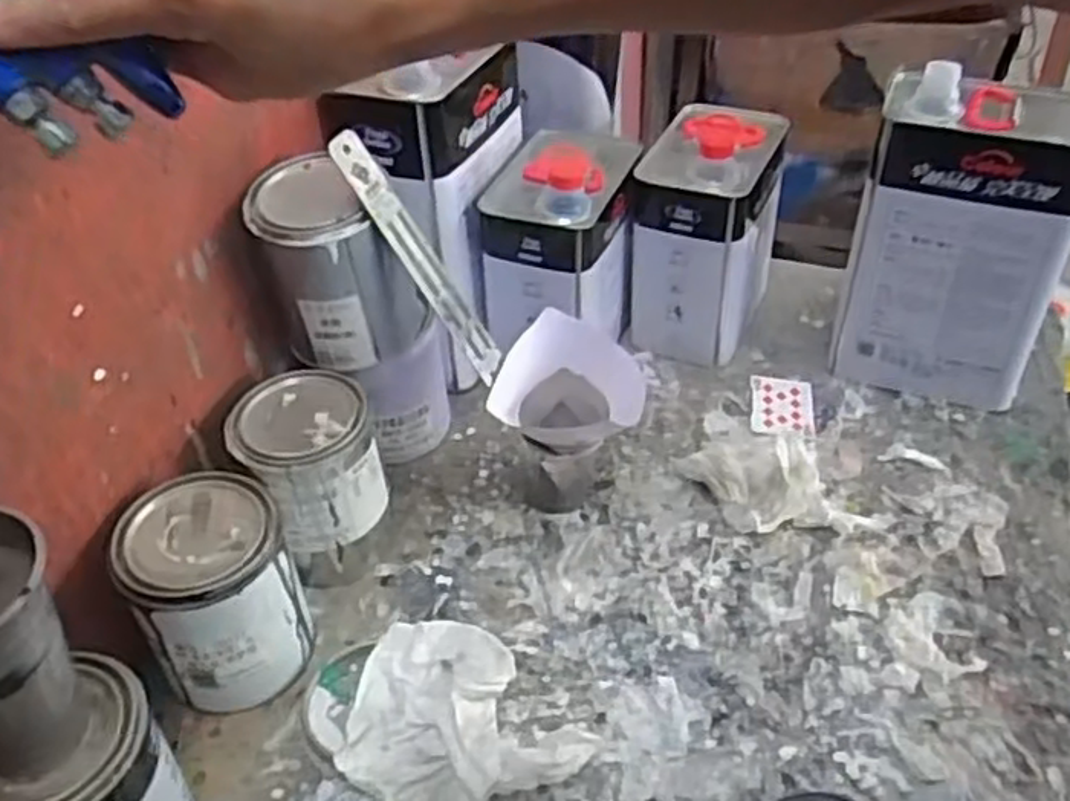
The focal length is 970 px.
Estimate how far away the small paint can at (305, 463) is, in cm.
73.1
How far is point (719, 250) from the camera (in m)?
0.875
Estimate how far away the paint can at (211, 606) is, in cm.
66.2
